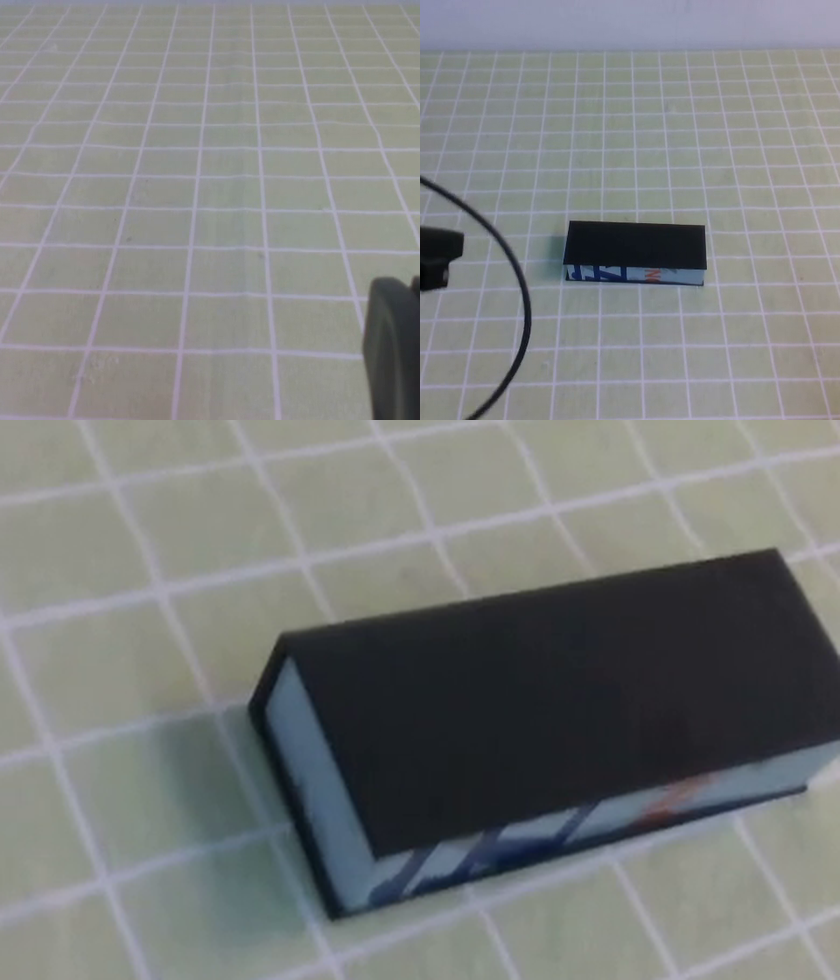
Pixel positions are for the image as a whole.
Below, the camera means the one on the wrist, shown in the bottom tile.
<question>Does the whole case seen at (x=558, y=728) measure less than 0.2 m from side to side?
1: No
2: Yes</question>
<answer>2</answer>
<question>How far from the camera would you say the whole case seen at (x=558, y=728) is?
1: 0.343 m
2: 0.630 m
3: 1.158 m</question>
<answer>1</answer>
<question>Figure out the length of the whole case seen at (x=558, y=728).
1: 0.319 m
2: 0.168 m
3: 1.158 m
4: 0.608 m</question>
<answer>2</answer>
